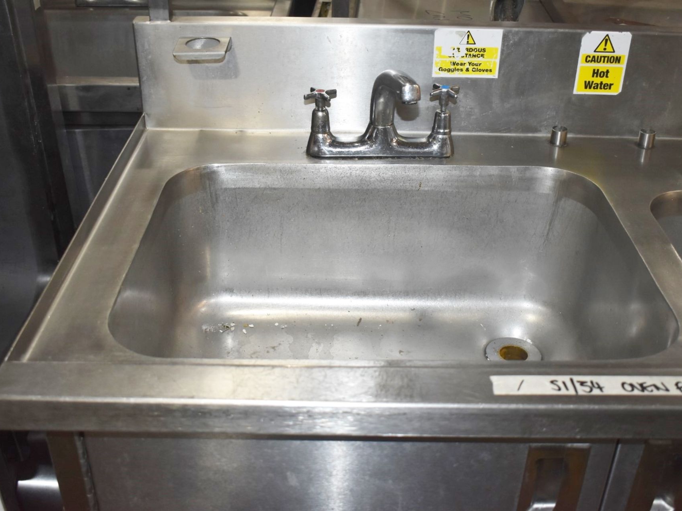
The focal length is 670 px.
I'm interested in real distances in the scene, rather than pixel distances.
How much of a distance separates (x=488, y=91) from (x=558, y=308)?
397 millimetres

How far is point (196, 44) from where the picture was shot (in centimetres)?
110

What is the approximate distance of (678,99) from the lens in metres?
1.17

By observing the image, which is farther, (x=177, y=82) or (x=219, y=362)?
(x=177, y=82)

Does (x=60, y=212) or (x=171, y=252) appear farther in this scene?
(x=60, y=212)

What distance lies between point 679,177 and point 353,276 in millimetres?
568

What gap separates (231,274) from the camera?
119cm

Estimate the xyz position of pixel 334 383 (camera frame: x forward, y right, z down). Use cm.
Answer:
(67, -1, 13)

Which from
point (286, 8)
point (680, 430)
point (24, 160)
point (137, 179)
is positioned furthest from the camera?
point (286, 8)

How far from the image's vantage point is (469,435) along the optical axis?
2.17 ft

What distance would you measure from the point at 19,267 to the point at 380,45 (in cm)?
101

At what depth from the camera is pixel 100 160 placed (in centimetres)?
186

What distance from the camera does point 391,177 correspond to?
113 centimetres

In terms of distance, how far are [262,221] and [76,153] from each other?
0.92 m

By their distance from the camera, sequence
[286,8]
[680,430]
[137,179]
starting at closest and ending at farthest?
[680,430] → [137,179] → [286,8]

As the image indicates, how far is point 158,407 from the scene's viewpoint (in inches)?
25.4

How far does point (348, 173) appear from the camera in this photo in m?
1.13

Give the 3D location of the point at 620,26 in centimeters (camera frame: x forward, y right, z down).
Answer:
(113, 47, -39)

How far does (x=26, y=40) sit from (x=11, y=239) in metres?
0.45

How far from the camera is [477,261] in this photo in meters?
1.20

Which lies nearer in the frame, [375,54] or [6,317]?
[375,54]

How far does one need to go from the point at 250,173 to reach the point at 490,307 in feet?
1.60

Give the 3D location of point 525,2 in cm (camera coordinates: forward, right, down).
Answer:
(157, 43, -59)
